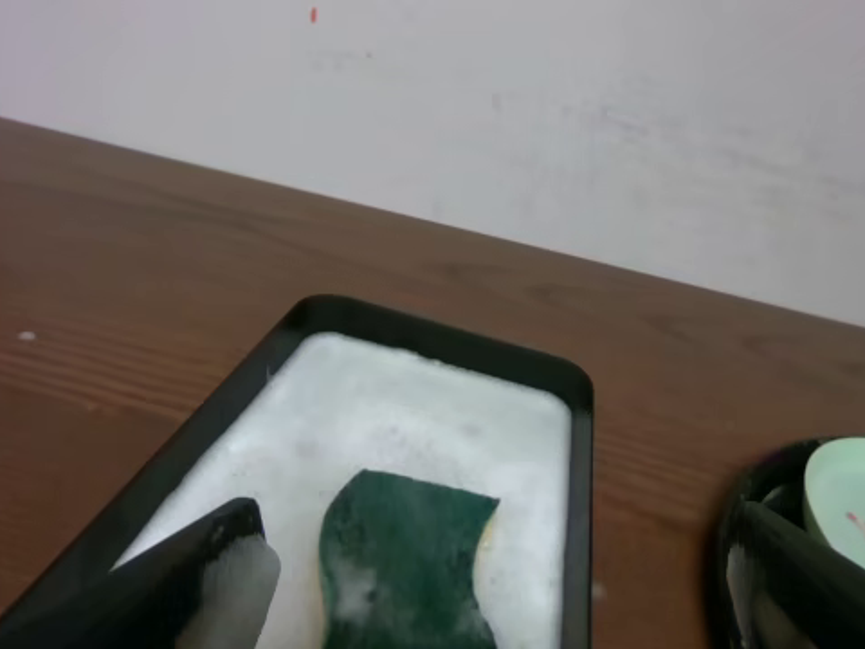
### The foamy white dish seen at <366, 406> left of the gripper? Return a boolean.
True

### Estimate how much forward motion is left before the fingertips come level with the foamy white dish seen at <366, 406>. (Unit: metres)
About 0.203 metres

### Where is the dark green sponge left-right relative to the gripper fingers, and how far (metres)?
0.038 metres left

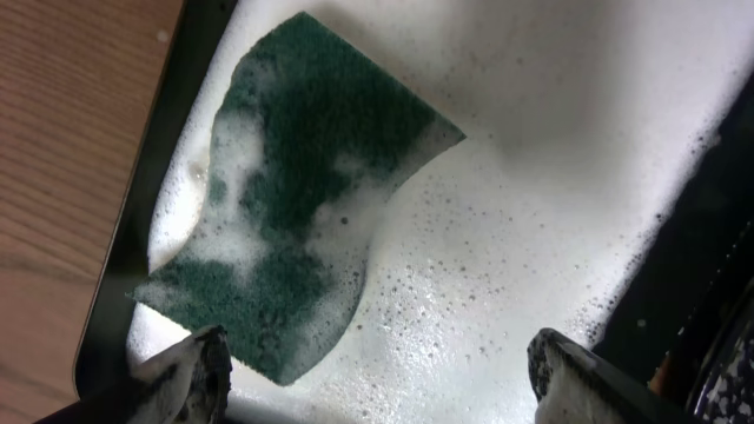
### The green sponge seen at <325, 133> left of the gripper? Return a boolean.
True

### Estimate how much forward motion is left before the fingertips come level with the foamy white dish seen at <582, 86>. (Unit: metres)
About 0.086 metres

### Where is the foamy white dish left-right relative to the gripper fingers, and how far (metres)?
0.081 metres right

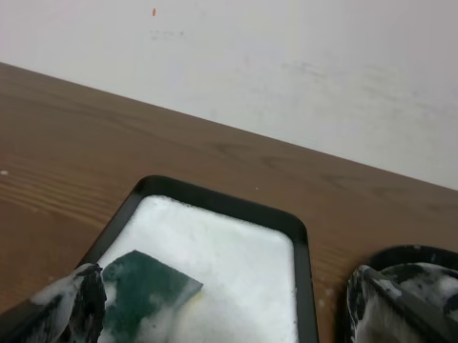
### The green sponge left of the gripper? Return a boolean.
True

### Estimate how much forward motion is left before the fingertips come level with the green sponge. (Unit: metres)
About 0.108 metres

